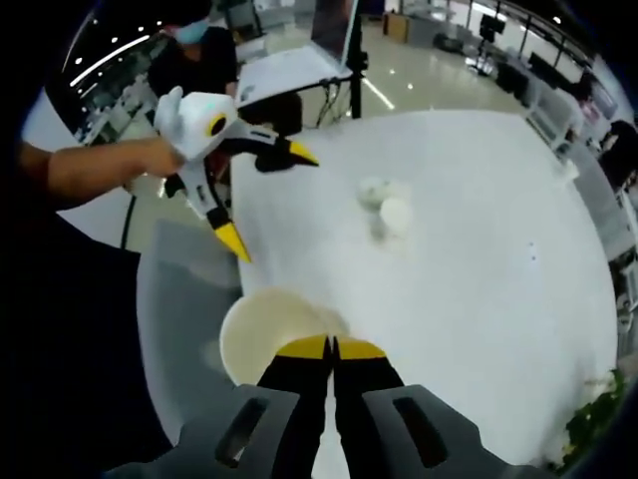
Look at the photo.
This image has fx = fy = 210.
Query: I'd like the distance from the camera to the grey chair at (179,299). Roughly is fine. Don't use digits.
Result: Twenty-six centimetres
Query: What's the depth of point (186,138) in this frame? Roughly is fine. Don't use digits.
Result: Sixteen centimetres
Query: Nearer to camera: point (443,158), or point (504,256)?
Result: Point (504,256)
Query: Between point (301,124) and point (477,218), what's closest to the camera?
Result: Point (477,218)
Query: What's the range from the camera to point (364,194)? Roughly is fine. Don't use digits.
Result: Thirty-six centimetres
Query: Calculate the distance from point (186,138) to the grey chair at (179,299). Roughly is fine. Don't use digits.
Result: Twenty-four centimetres
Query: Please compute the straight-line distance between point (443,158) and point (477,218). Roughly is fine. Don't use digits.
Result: Seventeen centimetres
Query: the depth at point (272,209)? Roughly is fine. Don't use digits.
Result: Forty centimetres
